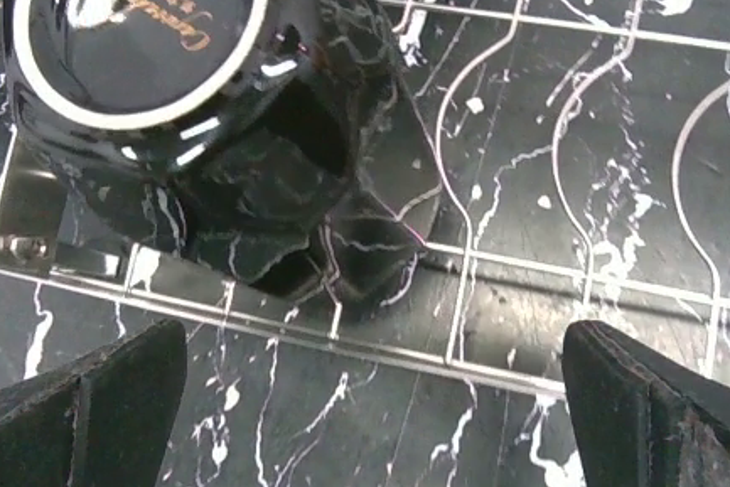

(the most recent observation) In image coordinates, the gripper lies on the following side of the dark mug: right.
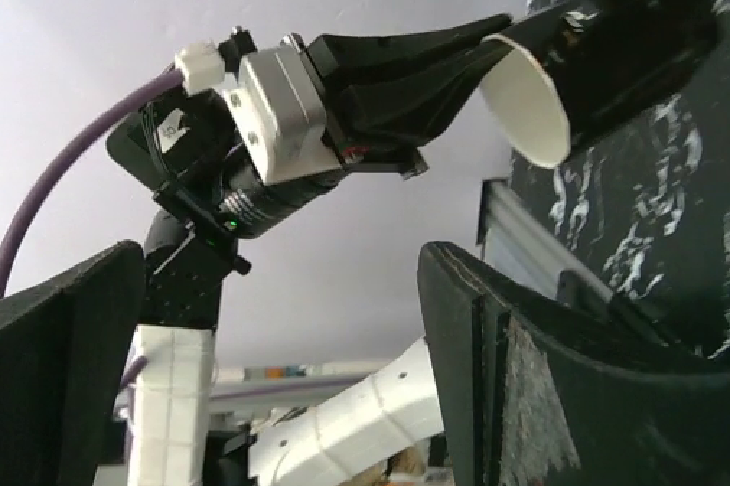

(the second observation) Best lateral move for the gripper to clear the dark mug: left.
